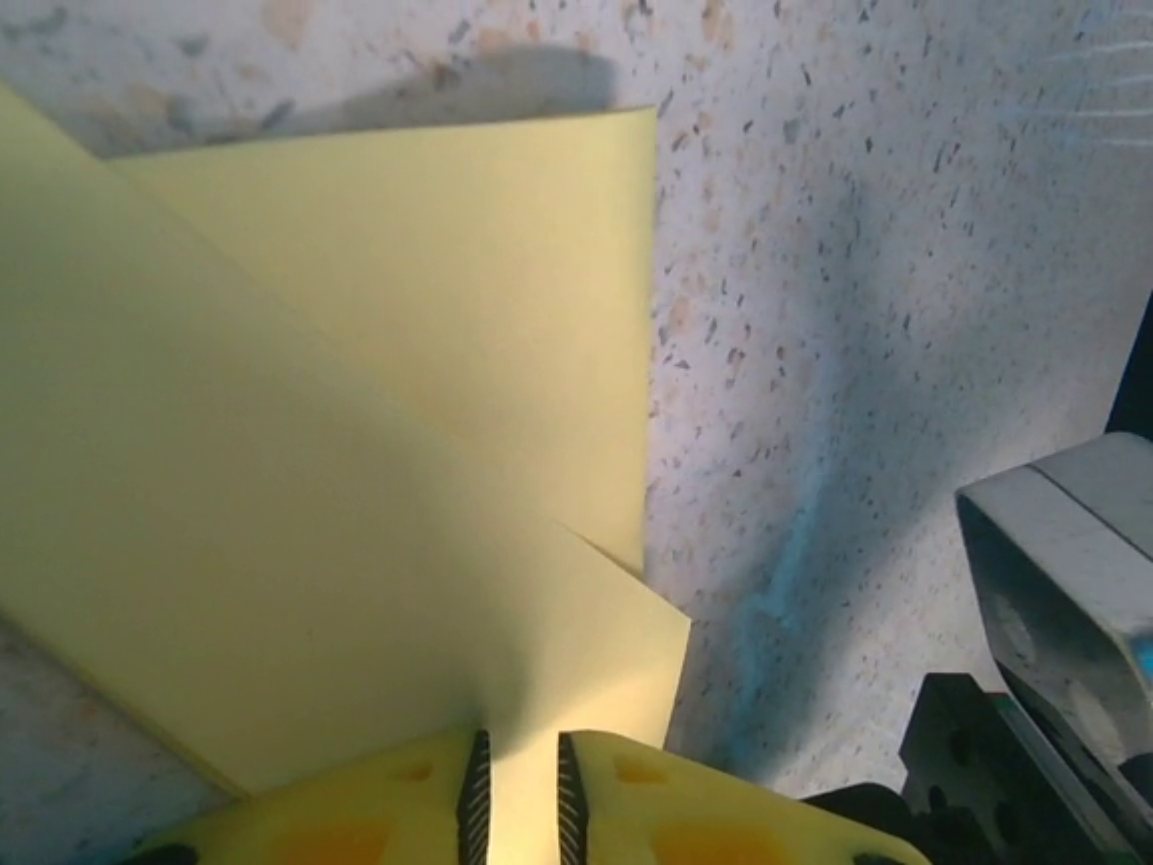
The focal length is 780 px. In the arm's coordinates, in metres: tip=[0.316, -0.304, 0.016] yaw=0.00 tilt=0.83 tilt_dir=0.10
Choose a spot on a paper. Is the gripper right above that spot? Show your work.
Paper: at (273, 461)
Going straight down, the gripper lands at: (499, 750)
Offset right in the image ≈ -0.023 m
Offset up in the image ≈ 0.045 m
Image right, in the arm's axes = (cos(yaw), sin(yaw)) = (cos(0.00), sin(0.00)) = (1.000, 0.000)
Image up, in the arm's axes = (-sin(yaw), cos(yaw)) = (0.000, 1.000)
Move = offset right × image right + offset up × image up = -0.023 × (1.000, 0.000) + 0.045 × (0.000, 1.000) = (-0.023, 0.045) m
Target = tip + move = (0.316, -0.304) + (-0.023, 0.045) = (0.293, -0.259) m
Length of the move = √((-0.023)² + 0.045²) = 0.051 m
Lined up (within 0.02 m)? 0.051 ≥ 0.02, so no
